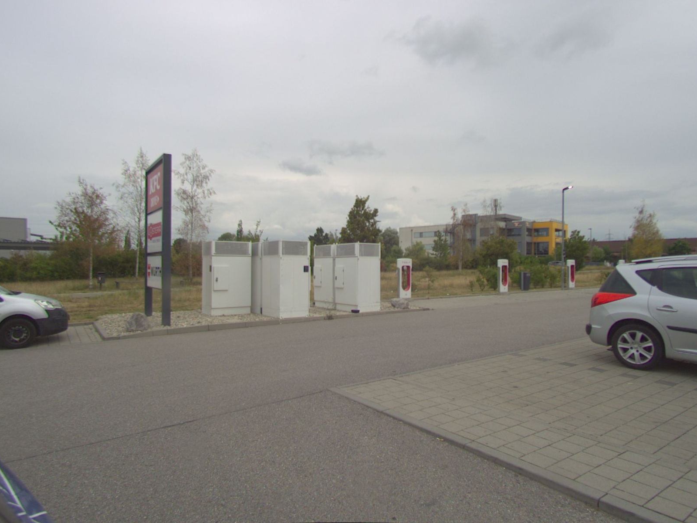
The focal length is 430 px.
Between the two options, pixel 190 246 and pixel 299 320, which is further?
pixel 190 246

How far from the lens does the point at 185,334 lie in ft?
35.5

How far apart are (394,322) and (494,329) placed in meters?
3.04

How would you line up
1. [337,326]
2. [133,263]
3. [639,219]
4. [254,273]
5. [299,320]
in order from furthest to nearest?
1. [639,219]
2. [133,263]
3. [254,273]
4. [299,320]
5. [337,326]

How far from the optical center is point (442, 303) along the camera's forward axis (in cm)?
1906

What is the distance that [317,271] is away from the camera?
52.6 feet

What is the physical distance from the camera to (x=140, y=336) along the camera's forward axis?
1020 centimetres

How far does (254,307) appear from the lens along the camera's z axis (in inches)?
553

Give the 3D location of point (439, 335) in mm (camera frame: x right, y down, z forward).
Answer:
(1975, 1560, 9415)

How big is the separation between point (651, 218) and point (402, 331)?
202 feet

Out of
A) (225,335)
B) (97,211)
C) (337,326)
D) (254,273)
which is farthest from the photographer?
(97,211)

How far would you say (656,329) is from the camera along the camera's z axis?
576 centimetres

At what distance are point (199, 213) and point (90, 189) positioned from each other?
681 cm

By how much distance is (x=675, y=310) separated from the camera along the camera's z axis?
18.1ft

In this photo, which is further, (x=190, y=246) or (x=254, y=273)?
(x=190, y=246)

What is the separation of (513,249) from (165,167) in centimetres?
3674

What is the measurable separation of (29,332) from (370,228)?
2185 cm

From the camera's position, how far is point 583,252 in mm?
55228

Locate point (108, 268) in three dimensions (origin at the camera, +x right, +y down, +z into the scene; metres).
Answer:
(-18.14, 0.54, 32.78)

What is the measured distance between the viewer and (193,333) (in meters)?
10.9

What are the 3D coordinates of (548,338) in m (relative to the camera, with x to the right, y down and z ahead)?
(3.91, 1.47, 8.54)

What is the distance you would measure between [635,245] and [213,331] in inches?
2513
